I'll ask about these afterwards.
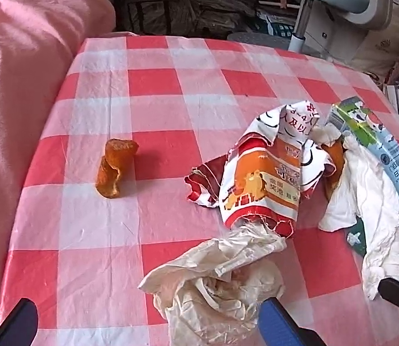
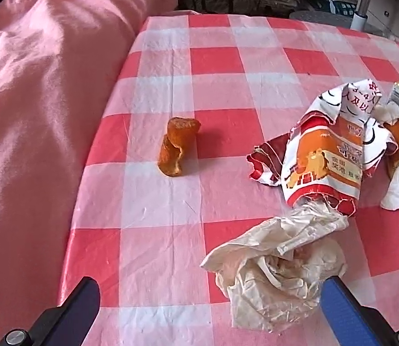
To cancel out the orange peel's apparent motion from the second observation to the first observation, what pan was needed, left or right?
left
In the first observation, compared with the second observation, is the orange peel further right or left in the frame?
left
